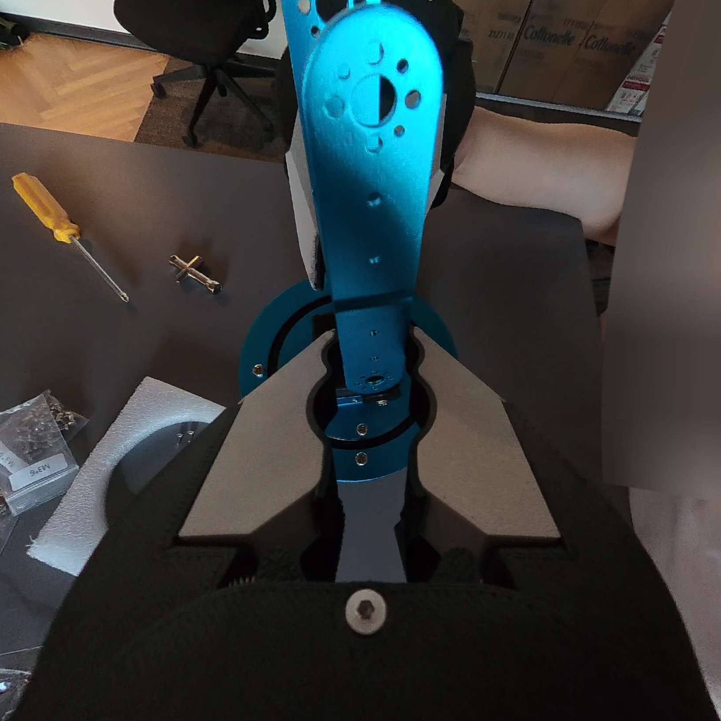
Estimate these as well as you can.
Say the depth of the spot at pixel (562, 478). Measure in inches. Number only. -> 2.8
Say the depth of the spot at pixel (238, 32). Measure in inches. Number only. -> 59.5
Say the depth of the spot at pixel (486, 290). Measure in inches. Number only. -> 12.2
